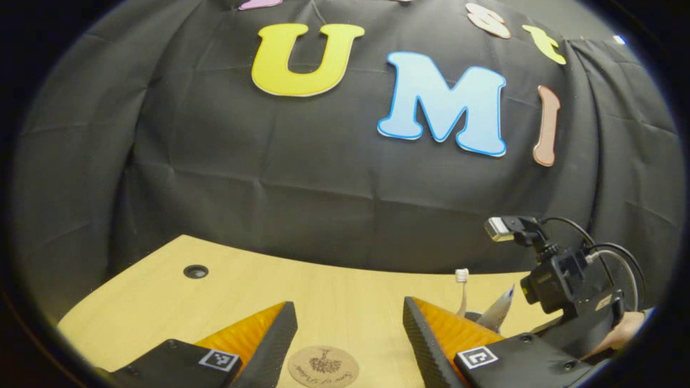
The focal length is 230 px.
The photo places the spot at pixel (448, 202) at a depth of 646 millimeters.
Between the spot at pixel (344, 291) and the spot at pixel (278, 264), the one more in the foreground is the spot at pixel (344, 291).
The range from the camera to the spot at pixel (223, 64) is 614 millimeters.
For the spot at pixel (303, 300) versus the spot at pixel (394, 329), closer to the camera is the spot at pixel (394, 329).
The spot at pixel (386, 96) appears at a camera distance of 620 millimeters.
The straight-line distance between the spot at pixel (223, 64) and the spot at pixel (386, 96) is 602 millimeters.
